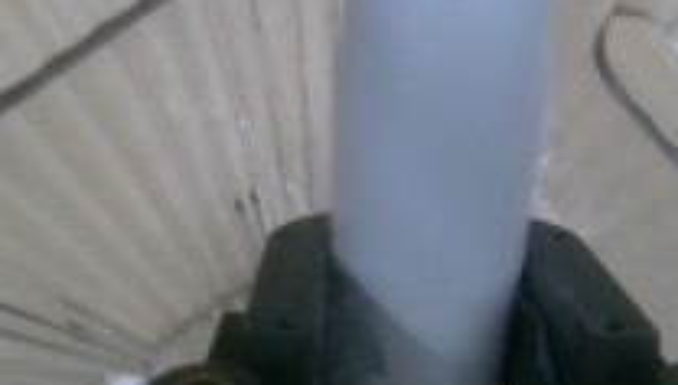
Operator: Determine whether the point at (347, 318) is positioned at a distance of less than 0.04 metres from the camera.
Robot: No.
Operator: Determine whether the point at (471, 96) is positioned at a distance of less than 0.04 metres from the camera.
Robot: No.
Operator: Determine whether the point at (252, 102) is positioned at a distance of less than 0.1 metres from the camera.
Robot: No.
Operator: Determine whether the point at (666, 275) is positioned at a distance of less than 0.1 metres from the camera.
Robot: No.
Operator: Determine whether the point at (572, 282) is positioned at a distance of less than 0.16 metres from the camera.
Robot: Yes.
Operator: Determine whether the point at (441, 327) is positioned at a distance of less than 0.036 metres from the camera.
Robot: No.
